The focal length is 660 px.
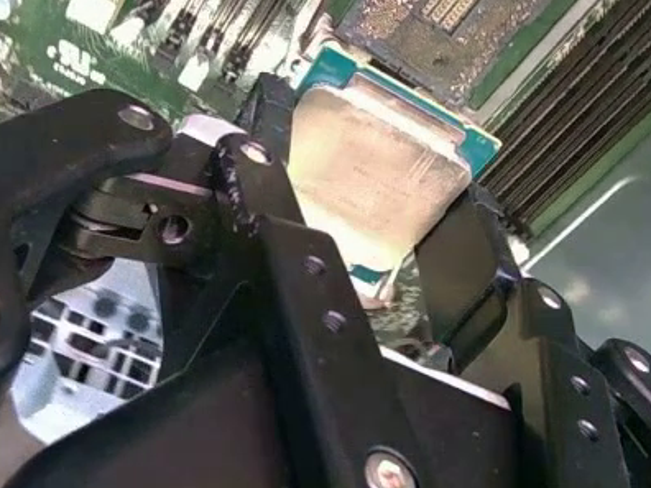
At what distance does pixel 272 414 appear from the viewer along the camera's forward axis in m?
0.071

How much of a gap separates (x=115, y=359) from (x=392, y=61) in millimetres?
182

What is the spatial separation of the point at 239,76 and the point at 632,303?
5.79 inches

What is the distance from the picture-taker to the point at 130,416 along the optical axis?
0.212 feet

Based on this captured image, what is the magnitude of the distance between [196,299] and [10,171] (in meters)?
0.036

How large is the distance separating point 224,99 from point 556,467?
7.02 inches

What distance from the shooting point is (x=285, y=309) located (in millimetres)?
77

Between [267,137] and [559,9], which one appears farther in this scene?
[559,9]

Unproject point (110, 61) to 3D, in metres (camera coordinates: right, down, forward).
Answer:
(-0.073, -0.062, 0.218)

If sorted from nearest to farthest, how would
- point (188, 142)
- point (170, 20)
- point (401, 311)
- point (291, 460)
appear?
point (291, 460) → point (188, 142) → point (170, 20) → point (401, 311)

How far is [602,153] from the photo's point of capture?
236mm

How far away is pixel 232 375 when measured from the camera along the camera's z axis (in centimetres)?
7.3

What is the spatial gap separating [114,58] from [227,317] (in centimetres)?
15.7

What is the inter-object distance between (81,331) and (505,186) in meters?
0.194

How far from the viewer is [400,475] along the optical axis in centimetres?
6.4

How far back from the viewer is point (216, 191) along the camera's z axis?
10.6 cm

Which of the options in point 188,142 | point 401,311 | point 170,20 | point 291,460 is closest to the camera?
point 291,460

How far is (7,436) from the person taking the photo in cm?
6.3

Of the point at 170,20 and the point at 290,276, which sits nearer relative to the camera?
the point at 290,276

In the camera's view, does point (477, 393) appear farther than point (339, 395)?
Yes

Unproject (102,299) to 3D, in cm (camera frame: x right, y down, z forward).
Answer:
(-10.5, 2.6, 30.8)

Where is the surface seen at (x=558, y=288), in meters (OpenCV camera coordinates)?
(0.086, 0.016, 0.244)

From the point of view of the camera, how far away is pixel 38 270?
0.093 metres
